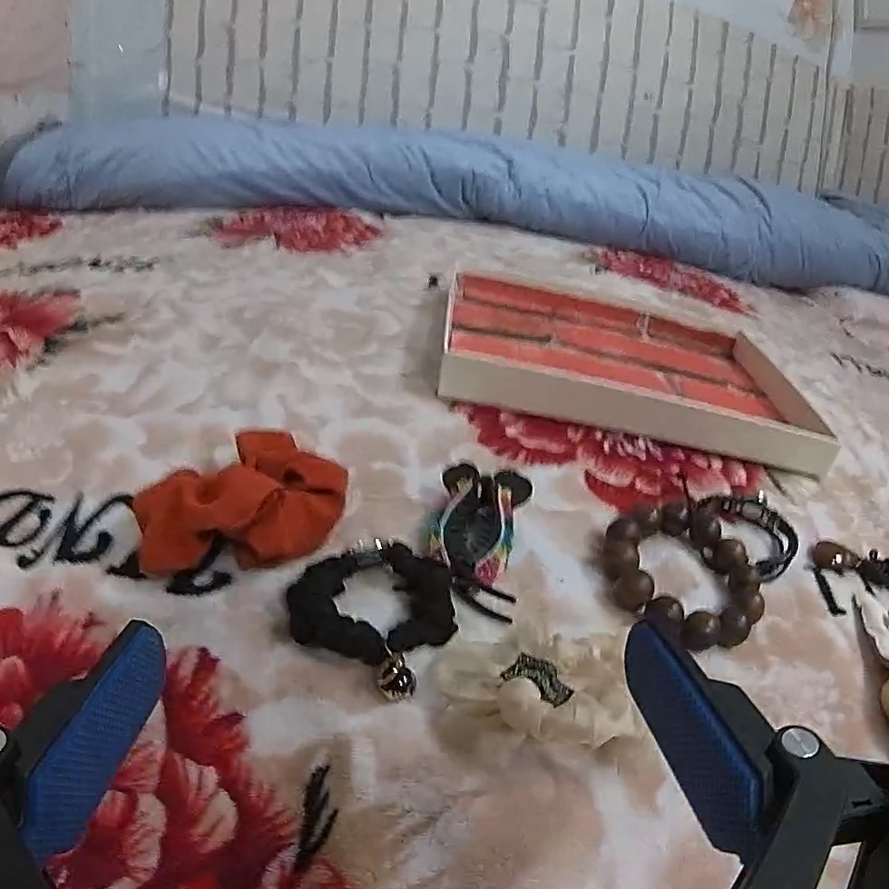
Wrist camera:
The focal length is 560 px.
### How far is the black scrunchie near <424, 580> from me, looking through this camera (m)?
Somewhere near 0.227 m.

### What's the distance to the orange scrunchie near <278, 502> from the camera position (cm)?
Its depth is about 22.4 cm.

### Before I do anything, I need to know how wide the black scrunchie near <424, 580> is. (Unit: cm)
Best guess: 6.9 cm.

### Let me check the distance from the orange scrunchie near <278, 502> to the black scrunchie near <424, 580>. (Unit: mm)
About 67 mm.

